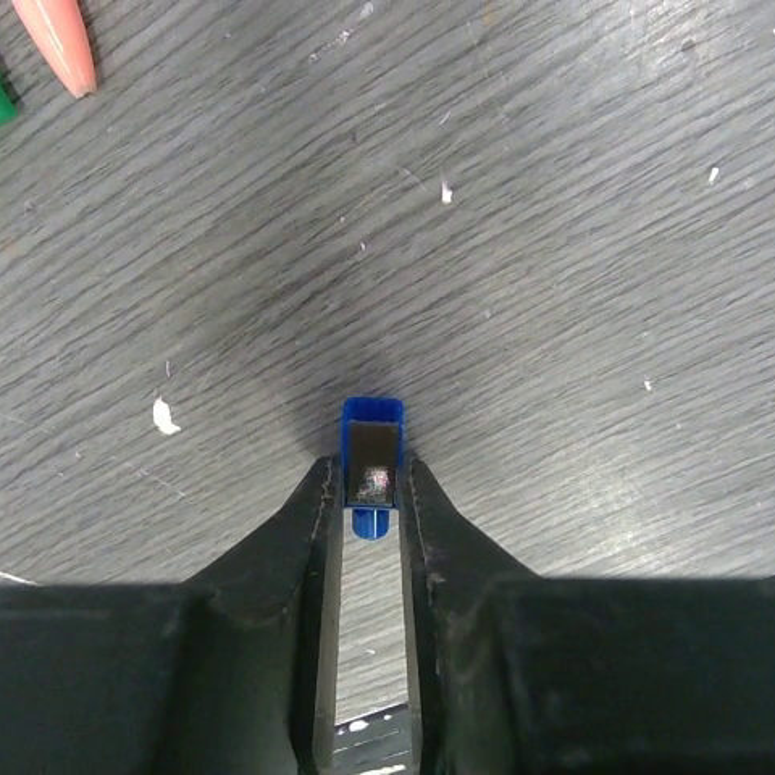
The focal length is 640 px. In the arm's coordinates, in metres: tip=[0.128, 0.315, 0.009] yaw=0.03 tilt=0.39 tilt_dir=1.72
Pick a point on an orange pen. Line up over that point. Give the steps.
Orange pen: at (68, 44)
Spot straight below the gripper: (368, 470)
Gap right in the image ≈ -0.048 m
Gap up in the image ≈ 0.088 m
Image right, in the arm's axes = (cos(yaw), sin(yaw)) = (cos(0.03), sin(0.03)) = (1.000, 0.030)
Image up, in the arm's axes = (-sin(yaw), cos(yaw)) = (-0.030, 1.000)
Move = gap right × image right + gap up × image up = -0.048 × (1.000, 0.030) + 0.088 × (-0.030, 1.000) = (-0.051, 0.087) m
Target = tip + move = (0.128, 0.315) + (-0.051, 0.087) = (0.077, 0.402) m
Length of the move = √((-0.051)² + 0.087²) = 0.101 m
Lined up before the move (within 0.02 m)? 0.101 ≥ 0.02, so no
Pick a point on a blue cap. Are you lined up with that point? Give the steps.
Blue cap: at (370, 520)
Spot straight below the gripper: (368, 470)
Gap right in the image ≈ 0.001 m
Gap up in the image ≈ -0.008 m
Image right, in the arm's axes = (cos(yaw), sin(yaw)) = (cos(0.03), sin(0.03)) = (1.000, 0.030)
Image up, in the arm's axes = (-sin(yaw), cos(yaw)) = (-0.030, 1.000)
Move = gap right × image right + gap up × image up = 0.001 × (1.000, 0.030) + (-0.008) × (-0.030, 1.000) = (0.001, -0.008) m
Target = tip + move = (0.128, 0.315) + (0.001, -0.008) = (0.129, 0.307) m
Length of the move = √(0.001² + (-0.008)²) = 0.008 m
Lined up (within 0.02 m)? 0.008 < 0.02, so yes
